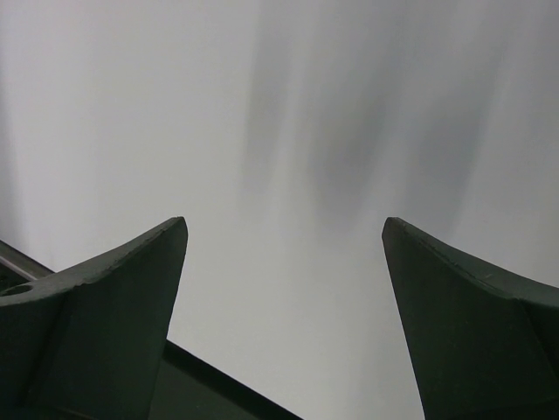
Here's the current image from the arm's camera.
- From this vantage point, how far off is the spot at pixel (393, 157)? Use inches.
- about 8.9 inches
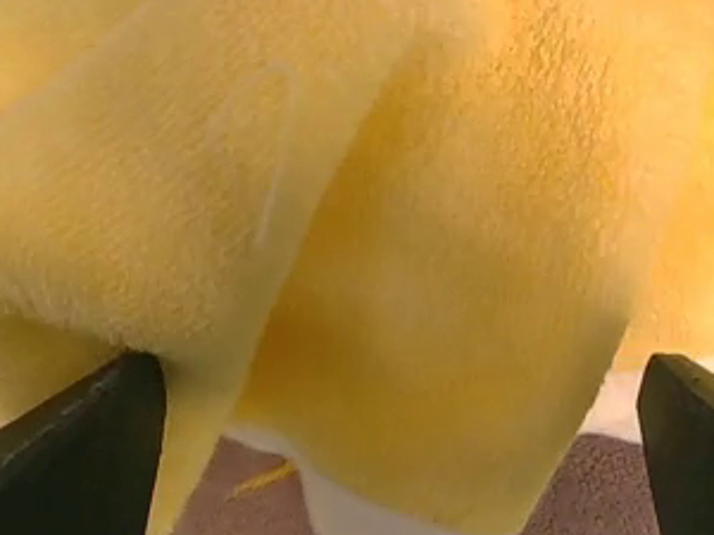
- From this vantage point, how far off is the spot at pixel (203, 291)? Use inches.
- about 5.4 inches
